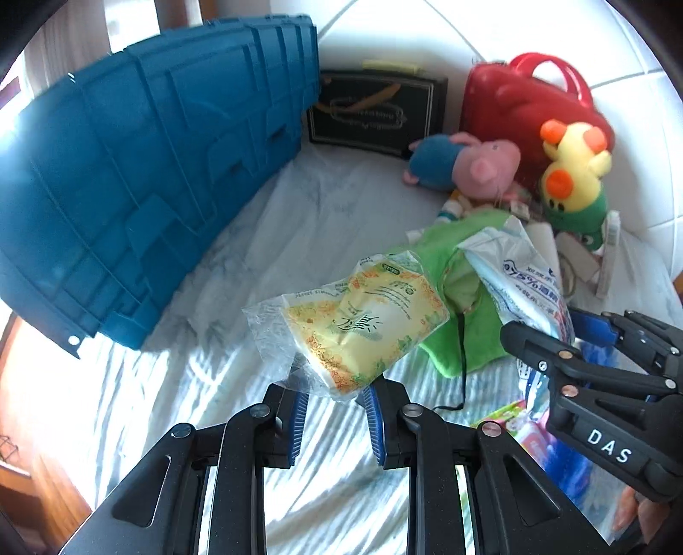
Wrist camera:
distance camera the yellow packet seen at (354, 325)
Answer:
10.1cm
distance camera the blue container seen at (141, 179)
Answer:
16.4cm
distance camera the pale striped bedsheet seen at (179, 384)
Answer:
23.2cm
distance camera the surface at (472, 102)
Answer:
30.1cm
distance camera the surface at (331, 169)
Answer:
43.7cm
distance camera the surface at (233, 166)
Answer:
27.2cm
